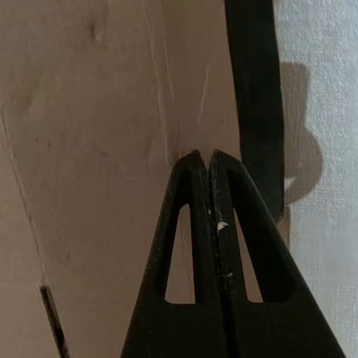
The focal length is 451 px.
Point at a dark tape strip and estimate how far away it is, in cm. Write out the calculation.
Location: (253, 68)
Opposite edges: (233, 76), (280, 72)
Apparent size = sqrt((280 - 233)^2 + (76 - 72)^2) = 47 px
Actual size: about 2.2 cm
Distance from the camera = focal length * actual size / apparent size = 451 * 2.2 / 47 = 21.1 cm
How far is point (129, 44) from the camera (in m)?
0.20
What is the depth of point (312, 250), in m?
0.25
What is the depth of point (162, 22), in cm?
19.7
